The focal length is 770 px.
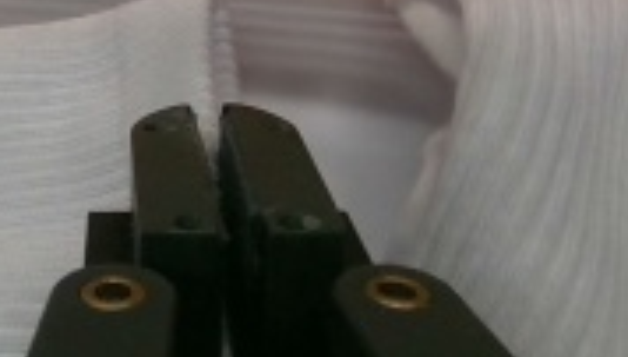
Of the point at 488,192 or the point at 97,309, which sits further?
the point at 488,192

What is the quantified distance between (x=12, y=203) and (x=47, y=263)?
0.01 meters

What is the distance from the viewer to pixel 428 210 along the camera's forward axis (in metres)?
0.10

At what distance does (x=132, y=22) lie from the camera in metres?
0.13

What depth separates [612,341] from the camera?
0.10 metres

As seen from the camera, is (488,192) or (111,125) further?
(111,125)

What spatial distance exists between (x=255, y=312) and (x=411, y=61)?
91 mm

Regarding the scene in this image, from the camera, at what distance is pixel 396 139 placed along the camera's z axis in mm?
149

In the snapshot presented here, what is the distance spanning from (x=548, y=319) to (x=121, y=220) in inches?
1.98

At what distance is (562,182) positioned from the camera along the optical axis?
0.10m

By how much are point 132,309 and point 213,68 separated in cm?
6.8

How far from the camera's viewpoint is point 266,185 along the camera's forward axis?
0.09 meters

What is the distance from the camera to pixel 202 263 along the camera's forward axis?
0.08 meters

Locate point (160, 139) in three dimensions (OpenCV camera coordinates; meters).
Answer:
(-0.019, -0.005, 0.095)

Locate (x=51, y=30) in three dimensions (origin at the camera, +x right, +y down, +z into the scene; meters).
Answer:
(-0.048, -0.027, 0.133)

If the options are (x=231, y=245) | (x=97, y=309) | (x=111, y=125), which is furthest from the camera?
(x=111, y=125)

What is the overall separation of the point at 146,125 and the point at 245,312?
0.098 feet

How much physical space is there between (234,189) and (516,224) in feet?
0.11

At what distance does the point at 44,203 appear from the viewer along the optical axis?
11.6 centimetres

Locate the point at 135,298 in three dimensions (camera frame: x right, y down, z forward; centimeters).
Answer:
(-1.6, 1.1, 6.8)

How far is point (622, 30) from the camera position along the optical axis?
111mm

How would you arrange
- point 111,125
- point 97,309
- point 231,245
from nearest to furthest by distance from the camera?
point 97,309, point 231,245, point 111,125
